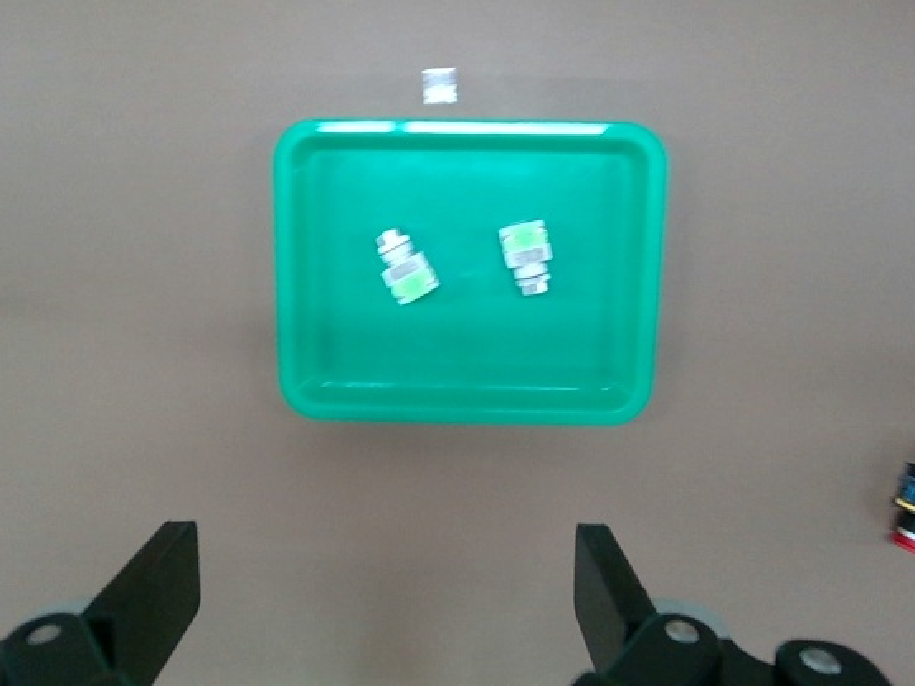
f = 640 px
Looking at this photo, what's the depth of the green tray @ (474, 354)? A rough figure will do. 24 in
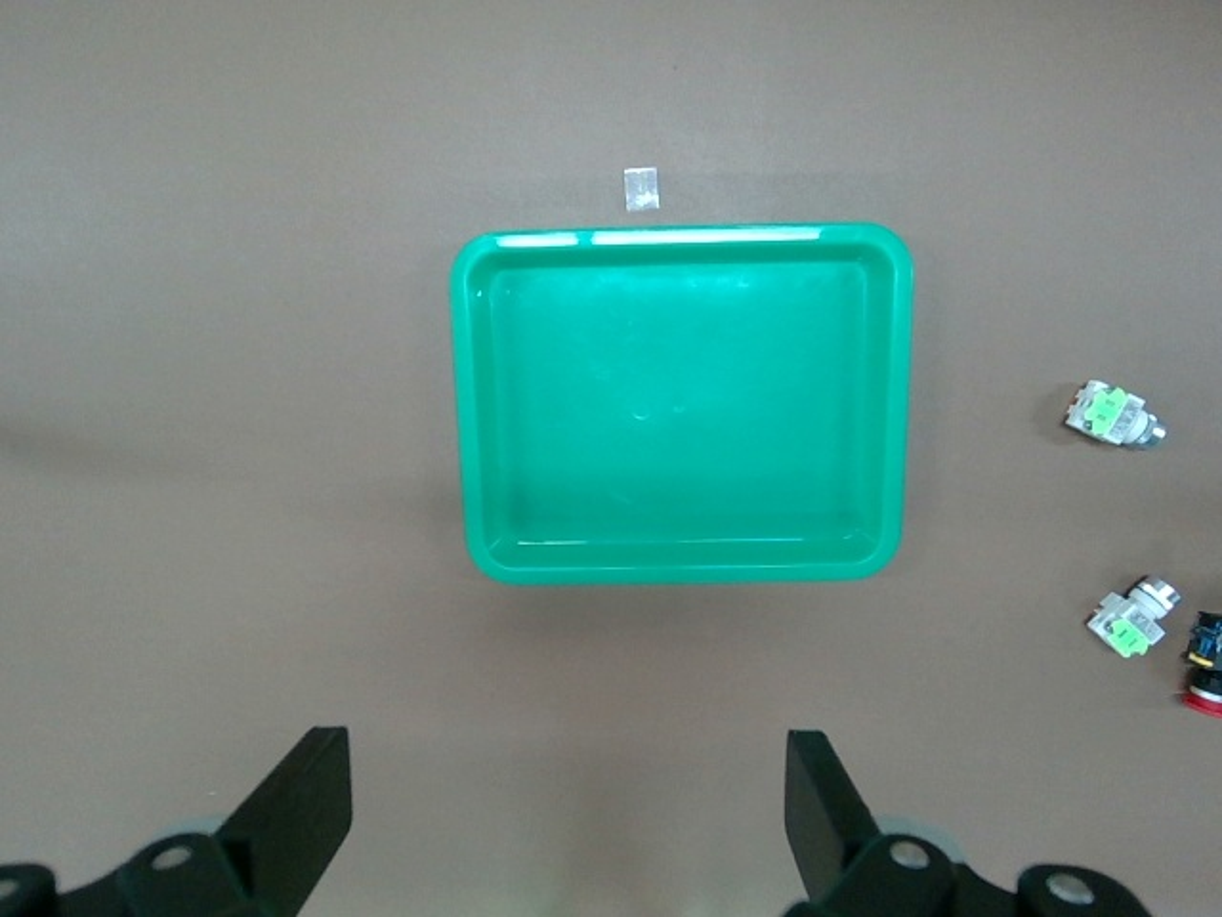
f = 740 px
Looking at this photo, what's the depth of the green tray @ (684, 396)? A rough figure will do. 23 in
